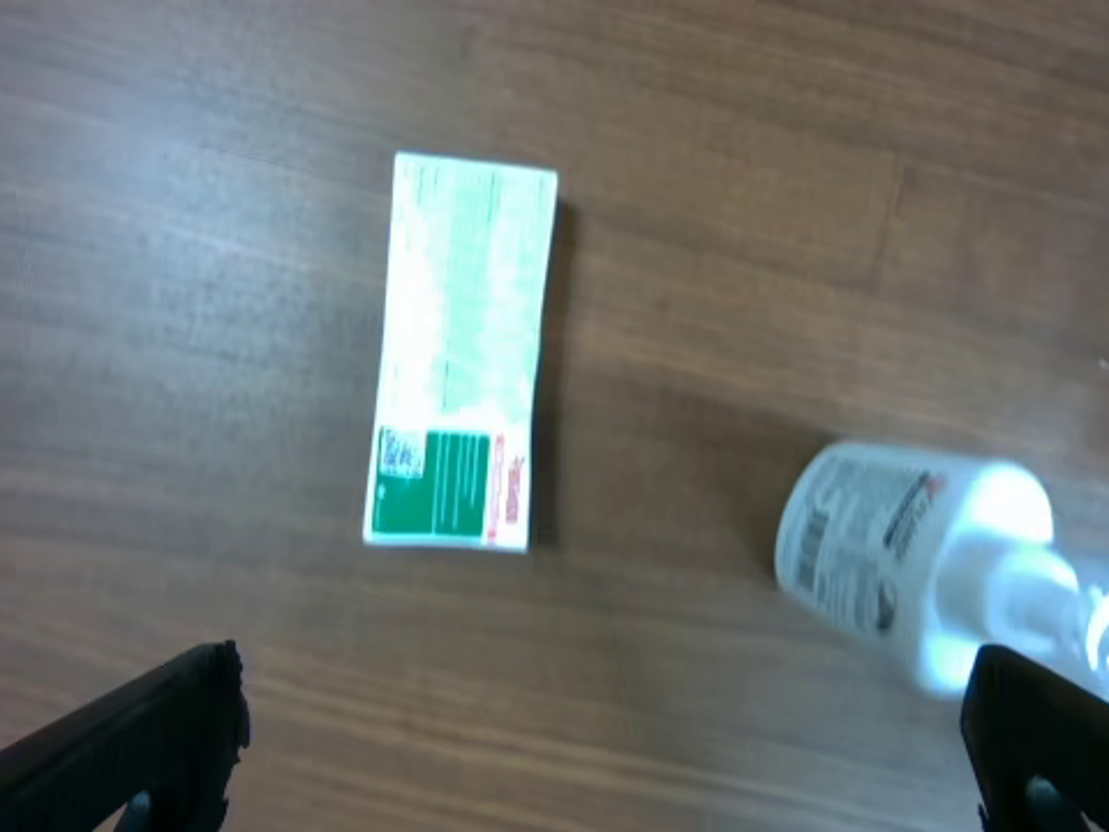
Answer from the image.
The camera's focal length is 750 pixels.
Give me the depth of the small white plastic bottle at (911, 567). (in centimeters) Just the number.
19.1

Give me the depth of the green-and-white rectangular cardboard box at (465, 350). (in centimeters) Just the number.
22.8

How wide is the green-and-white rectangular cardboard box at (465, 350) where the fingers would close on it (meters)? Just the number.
0.048

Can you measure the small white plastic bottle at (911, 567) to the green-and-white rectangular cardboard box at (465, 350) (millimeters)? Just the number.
140

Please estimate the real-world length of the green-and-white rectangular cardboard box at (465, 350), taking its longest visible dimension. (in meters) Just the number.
0.119

